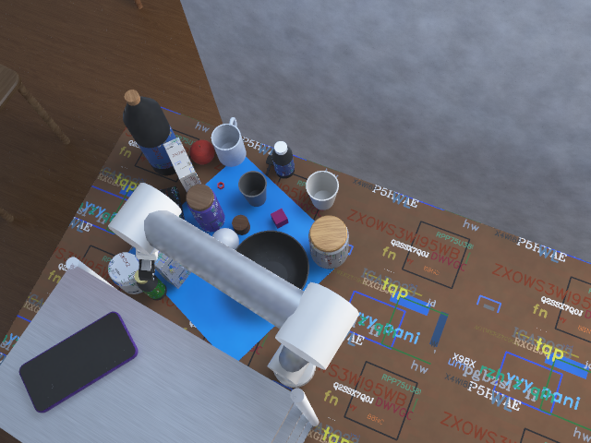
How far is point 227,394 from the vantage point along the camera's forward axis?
844 mm

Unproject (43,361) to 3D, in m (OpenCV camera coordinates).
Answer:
(-0.337, 0.187, 0.867)

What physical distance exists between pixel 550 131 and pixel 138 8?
195.4cm

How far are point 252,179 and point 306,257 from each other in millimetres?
242

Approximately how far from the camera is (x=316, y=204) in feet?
5.059

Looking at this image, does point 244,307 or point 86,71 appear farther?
point 86,71

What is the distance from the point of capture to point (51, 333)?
88.8 cm

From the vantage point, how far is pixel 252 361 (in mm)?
1463

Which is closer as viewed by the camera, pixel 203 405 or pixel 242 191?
pixel 203 405

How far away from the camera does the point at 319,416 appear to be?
1412 millimetres

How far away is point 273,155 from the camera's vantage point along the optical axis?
1532mm

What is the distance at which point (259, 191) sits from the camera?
160.0 centimetres

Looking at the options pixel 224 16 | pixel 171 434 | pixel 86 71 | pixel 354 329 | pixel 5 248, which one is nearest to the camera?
pixel 171 434

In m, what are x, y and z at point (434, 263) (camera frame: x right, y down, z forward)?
(0.326, 0.098, 1.515)

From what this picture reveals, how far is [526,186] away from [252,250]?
87.3 centimetres

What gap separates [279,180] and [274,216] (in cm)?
11.4

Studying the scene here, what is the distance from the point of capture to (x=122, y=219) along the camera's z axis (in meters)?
0.899
